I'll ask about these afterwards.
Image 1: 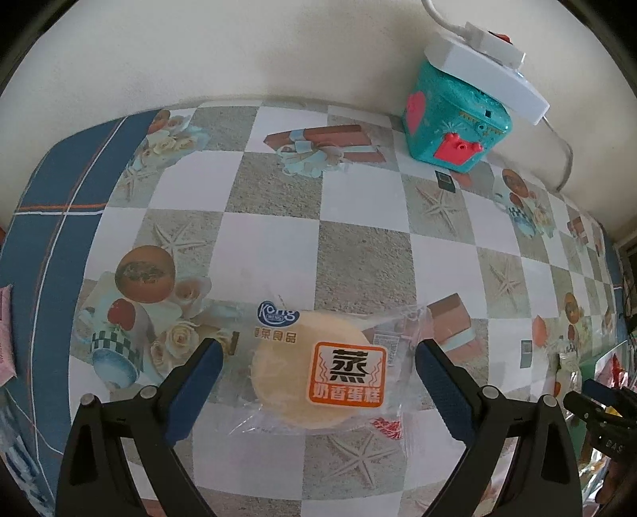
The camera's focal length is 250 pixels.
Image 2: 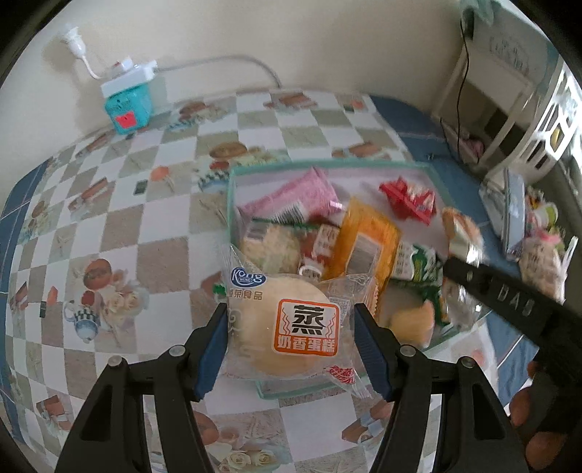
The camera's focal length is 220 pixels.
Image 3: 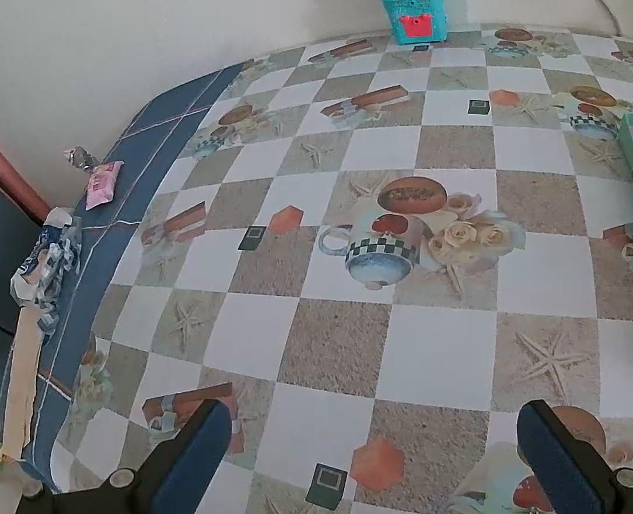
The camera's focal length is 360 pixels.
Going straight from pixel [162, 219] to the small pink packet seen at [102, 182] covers nineteen centimetres.
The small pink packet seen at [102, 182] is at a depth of forty-seven centimetres.
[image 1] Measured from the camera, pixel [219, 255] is fifteen centimetres away.
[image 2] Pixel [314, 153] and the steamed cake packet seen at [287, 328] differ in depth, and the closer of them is the steamed cake packet seen at [287, 328].
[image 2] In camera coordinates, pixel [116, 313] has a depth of eighteen centimetres.
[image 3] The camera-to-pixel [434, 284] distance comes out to twenty-two centimetres.
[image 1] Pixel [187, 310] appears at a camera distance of thirteen centimetres.
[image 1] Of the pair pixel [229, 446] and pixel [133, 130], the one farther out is pixel [133, 130].
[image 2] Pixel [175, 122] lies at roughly thirty-two centimetres from the camera.
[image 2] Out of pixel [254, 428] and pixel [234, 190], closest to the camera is pixel [254, 428].
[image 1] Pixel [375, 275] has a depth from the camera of fifteen centimetres.
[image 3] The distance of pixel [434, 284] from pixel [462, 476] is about twelve centimetres.
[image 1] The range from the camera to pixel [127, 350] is twelve centimetres.
